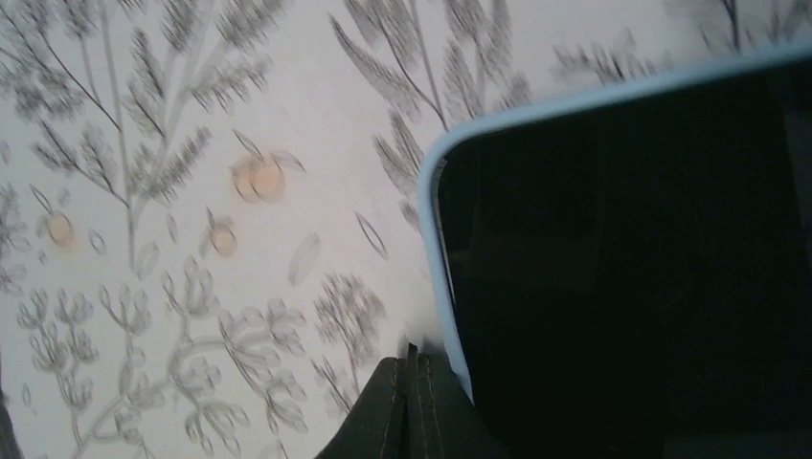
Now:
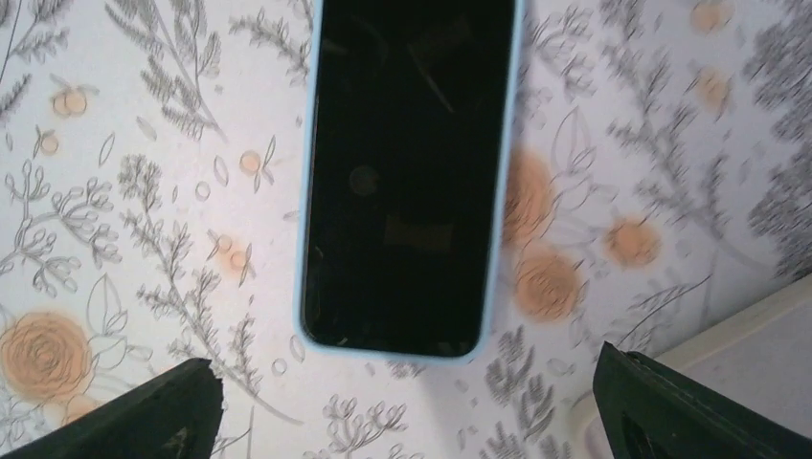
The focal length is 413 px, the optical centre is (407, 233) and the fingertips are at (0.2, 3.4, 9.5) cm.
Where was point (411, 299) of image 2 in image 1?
out of view
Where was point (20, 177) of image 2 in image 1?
[181, 279]
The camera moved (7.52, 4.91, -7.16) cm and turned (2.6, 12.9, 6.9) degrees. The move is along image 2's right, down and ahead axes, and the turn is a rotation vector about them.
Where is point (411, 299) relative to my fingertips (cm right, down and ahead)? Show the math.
Match in image 1: out of view, so can't triangulate
Depth by eye ≈ 15.8 cm
Right of the camera = (x - centre x) · depth / focal length = (411 - 407) · 15.8 / 413 = 0.2 cm
Down from the camera = (y - centre y) · depth / focal length = (299 - 233) · 15.8 / 413 = 2.5 cm
Offset = (right, down, depth) - fingertips = (0.2, 2.5, 15.8) - (0.2, 3.4, 9.5) = (0.0, -0.9, 6.3) cm
Between the fingers? no
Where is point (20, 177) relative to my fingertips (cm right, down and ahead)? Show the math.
Match in image 1: (181, 279)
Lens distortion: small
Corrected for the turn = (181, 279) rotated by (-2.6, -12.9, -6.9) degrees = (48, 346)
Parallax in y = 346 - 177 = 169 px
Pixels from centre = 346 - 233 = 113 px
Depth = (focal length · move down - pixels from centre · move ahead) / parallax = (413 · 4.91 - 113 · (-7.16)) / 169 = (2027.83 - (-809.08)) / 169 = 2836.91 / 169 = 16.8 cm
Right of the camera ≈ -16.0 cm
Down from the camera ≈ -2.3 cm
Offset = (right, down, depth) - fingertips = (-16.0, -2.3, 16.8) - (0.2, 3.4, 9.5) = (-16.2, -5.7, 7.3) cm
Between the fingers? no
